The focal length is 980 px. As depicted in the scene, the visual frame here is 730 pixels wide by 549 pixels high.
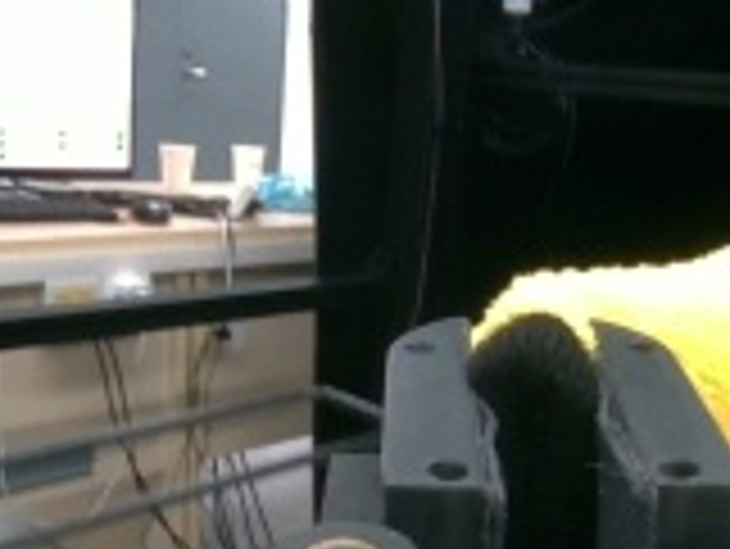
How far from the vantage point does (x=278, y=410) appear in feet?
5.846

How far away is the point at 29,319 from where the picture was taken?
1.108 meters

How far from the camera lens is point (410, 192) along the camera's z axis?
1.466 meters

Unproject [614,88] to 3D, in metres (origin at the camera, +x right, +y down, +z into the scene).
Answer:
(0.341, -0.251, 1.340)

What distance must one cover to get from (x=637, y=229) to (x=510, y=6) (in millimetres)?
370

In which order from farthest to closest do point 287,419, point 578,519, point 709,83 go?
point 287,419 > point 709,83 > point 578,519

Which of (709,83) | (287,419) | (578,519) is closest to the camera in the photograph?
(578,519)

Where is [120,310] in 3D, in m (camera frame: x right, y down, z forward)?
(-0.290, 0.045, 1.190)

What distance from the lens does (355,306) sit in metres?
1.498

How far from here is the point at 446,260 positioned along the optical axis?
1489mm

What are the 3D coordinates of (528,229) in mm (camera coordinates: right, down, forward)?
(252, -67, 1500)

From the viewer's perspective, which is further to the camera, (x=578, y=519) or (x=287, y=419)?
(x=287, y=419)

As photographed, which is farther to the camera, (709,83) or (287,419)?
(287,419)

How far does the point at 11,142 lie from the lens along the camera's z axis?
168.8cm

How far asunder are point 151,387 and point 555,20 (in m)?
0.848

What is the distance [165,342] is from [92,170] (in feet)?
1.231

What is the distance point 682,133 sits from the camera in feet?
4.275

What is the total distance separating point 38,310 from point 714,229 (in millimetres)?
852

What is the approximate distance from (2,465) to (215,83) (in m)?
3.653

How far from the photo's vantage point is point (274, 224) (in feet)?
5.643

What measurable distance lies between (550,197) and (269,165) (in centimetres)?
94.8

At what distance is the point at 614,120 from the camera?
1.380 metres
